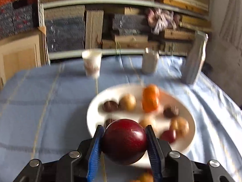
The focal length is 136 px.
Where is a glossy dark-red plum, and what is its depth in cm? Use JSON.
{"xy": [124, 141], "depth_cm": 9.9}
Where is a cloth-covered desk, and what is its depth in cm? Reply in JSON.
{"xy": [37, 126], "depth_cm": 29.1}
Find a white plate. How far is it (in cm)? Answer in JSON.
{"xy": [186, 144], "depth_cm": 24.8}
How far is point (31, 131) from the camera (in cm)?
27.6
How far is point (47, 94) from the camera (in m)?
0.40
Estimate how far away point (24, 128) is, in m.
0.28
